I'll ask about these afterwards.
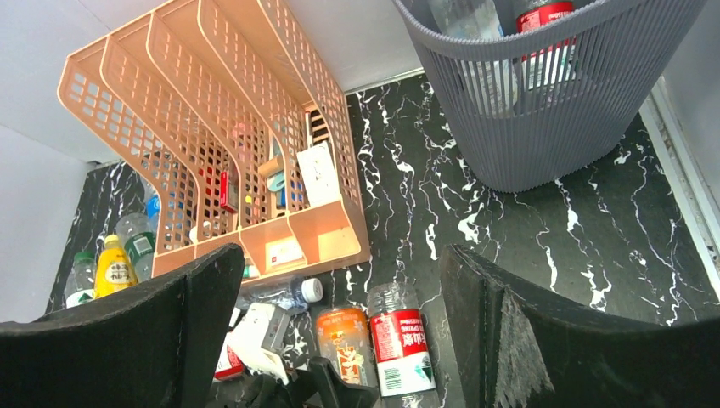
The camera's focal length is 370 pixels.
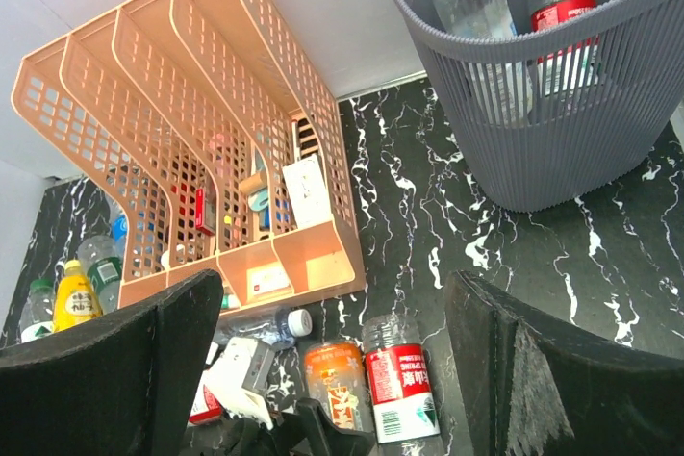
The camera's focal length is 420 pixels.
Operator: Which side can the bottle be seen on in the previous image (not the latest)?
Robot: Left.
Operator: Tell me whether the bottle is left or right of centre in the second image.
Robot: Left.
